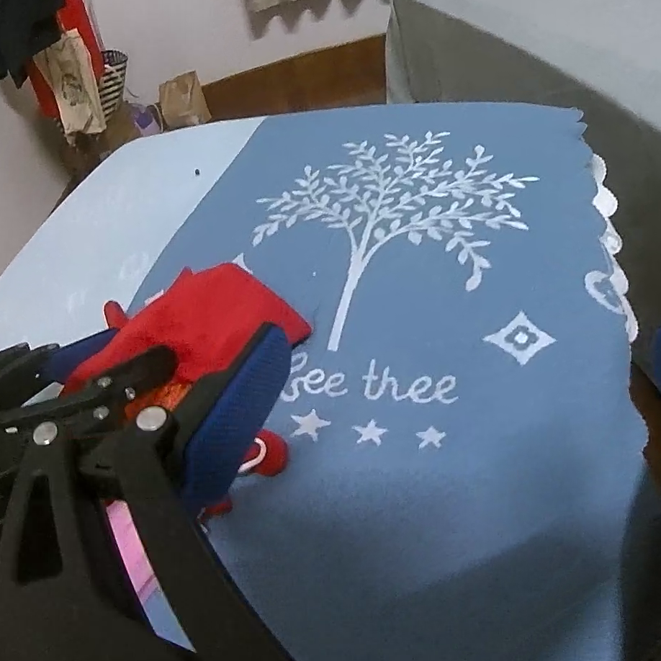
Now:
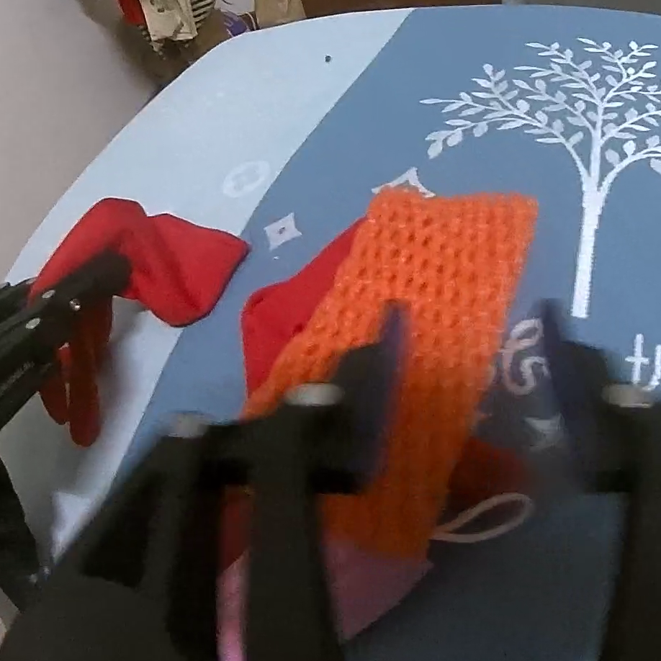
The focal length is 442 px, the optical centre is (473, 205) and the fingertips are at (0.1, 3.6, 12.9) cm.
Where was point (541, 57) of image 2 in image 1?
[350, 156]
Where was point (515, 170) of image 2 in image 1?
[308, 250]
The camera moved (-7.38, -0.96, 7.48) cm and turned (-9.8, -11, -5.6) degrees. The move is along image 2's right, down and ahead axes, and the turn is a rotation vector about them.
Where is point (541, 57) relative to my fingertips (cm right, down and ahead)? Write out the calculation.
Same point in image 1: (350, 156)
Lens distortion: too large to triangulate
Depth by eye ≈ 28.8 cm
Right of the camera ≈ 4.7 cm
Down from the camera ≈ -10.1 cm
From the fingertips = (right, down, depth) − fingertips = (4.7, -10.1, 28.8) − (0.1, 3.6, 12.9) = (4.6, -13.7, 15.9) cm
Would closing now pinch that exact spot? no
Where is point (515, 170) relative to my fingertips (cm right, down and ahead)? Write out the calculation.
Same point in image 1: (308, 250)
Lens distortion: too large to triangulate
Depth by eye ≈ 21.2 cm
Right of the camera = (x − centre x) × depth / focal length = (515 − 473) × 21.2 / 442 = 2.0 cm
Down from the camera = (y − centre y) × depth / focal length = (170 − 205) × 21.2 / 442 = -1.7 cm
From the fingertips = (right, down, depth) − fingertips = (2.0, -1.7, 21.2) − (0.1, 3.6, 12.9) = (1.9, -5.3, 8.3) cm
Would closing now pinch that exact spot? no
